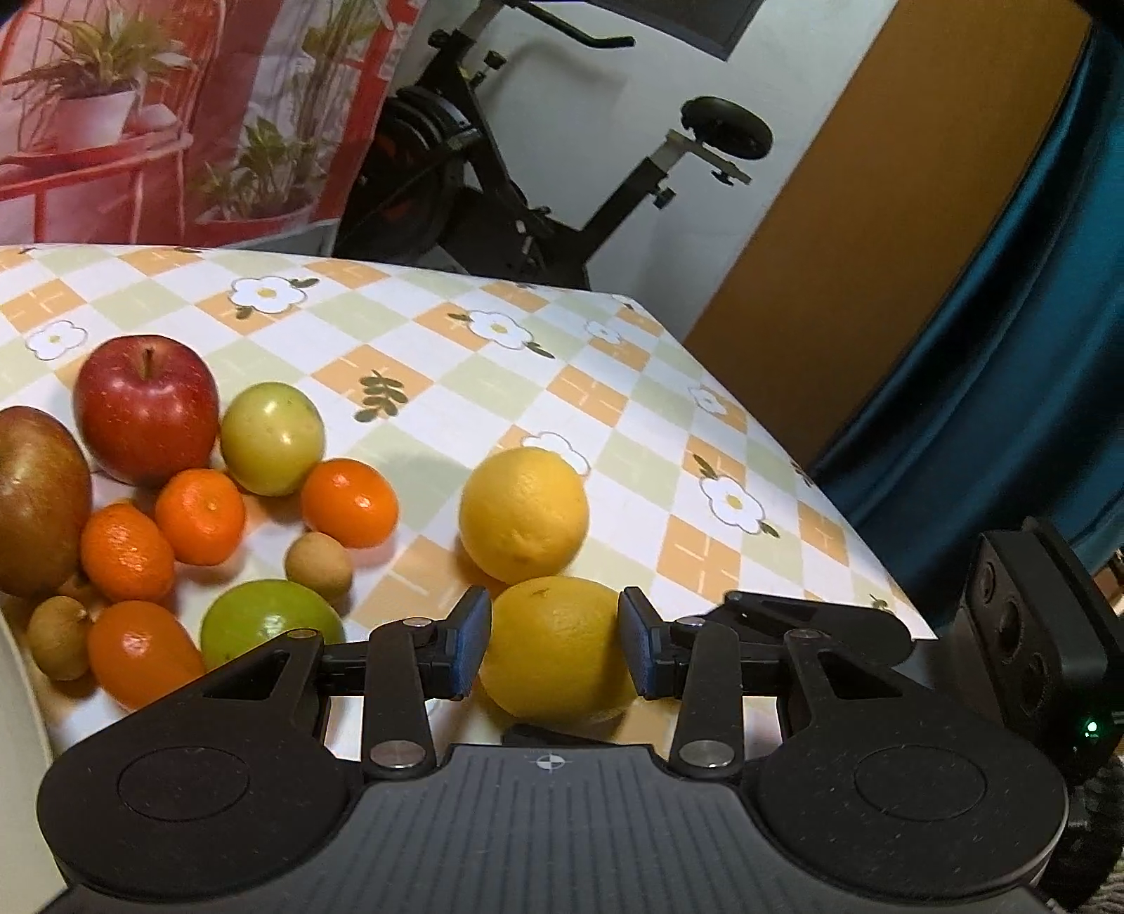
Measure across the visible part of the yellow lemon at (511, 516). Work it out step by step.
Real size ≈ 5.6 cm
Edges: (459, 529), (586, 499)
Size in the image = √((586 − 459)² + (529 − 499)²) = 130 px
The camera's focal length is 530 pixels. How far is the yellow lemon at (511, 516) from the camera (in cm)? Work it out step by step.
Depth = focal length × real size / size in the image = 530 × 5.6 / 130 = 22.8 cm
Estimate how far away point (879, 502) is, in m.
0.785
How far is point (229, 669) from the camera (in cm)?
8.1
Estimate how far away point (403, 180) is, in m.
1.176
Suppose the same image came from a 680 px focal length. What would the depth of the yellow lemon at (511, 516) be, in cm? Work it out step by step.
Depth = focal length × real size / size in the image = 680 × 5.6 / 130 = 29.3 cm
